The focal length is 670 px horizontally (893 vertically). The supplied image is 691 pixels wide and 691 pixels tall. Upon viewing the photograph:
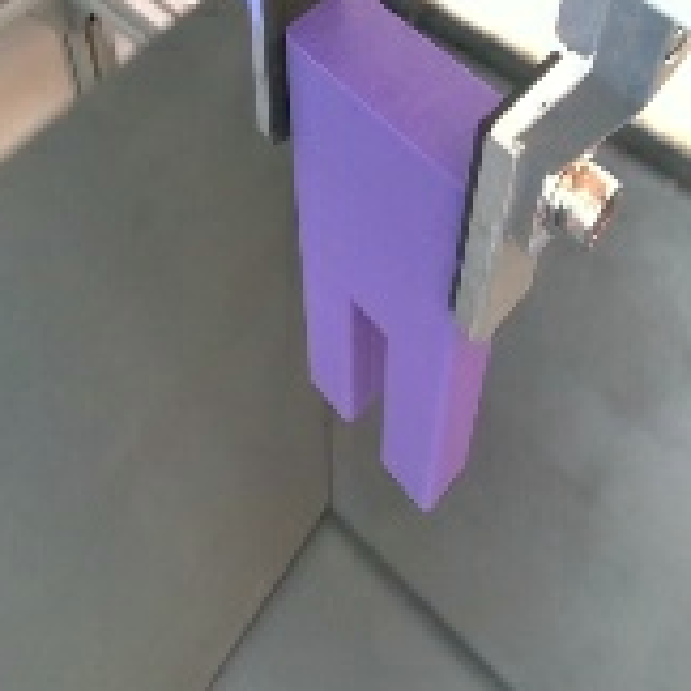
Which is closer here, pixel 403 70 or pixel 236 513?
pixel 403 70

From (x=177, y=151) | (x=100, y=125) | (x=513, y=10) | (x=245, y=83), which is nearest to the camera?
(x=100, y=125)

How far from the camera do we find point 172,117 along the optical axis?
1.047ft

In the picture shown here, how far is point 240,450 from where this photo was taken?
345 millimetres

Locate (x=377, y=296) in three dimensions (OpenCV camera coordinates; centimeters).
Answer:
(0.8, -0.9, 16.8)

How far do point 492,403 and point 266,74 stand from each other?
0.725ft

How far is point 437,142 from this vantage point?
13.2cm

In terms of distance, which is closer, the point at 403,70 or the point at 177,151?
the point at 403,70

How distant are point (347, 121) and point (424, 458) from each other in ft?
0.26

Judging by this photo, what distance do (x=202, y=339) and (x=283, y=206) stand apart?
0.232ft

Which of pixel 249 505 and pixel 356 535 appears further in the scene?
pixel 356 535

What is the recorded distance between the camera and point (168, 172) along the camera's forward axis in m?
0.32

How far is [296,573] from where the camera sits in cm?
37.3

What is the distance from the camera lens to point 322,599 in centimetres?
36.6

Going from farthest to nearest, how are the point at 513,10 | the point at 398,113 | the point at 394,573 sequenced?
1. the point at 513,10
2. the point at 394,573
3. the point at 398,113

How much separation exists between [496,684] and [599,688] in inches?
2.04

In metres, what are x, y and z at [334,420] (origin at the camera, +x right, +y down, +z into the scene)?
(-0.006, 0.032, 0.379)

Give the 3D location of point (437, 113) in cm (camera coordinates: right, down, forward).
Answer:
(1.9, -3.5, 13.5)

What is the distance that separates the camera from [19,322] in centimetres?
27.9

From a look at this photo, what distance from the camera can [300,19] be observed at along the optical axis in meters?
0.15

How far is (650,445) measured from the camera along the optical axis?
0.31 metres

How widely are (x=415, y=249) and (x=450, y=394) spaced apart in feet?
0.12

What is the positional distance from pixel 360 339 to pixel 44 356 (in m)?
0.16
